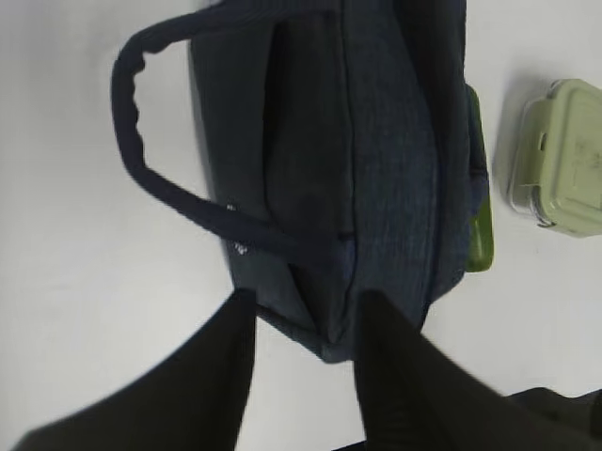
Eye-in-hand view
State whether the padded handle seen at (235,225) appears left or right of the gripper. left
How far does the hand need to go straight ahead to be even with the bag seen at (335,105)? 0.113 m
How far must the end effector move forward until its tips are level with the padded handle seen at (235,225)? 0.111 m
Determine whether the bag seen at (335,105) is positioned to the right of the gripper in the frame. Reply YES or NO. YES
Measure how far the bag seen at (335,105) sits above or below the gripper's centerline in the wrist view. up by 0.042 m
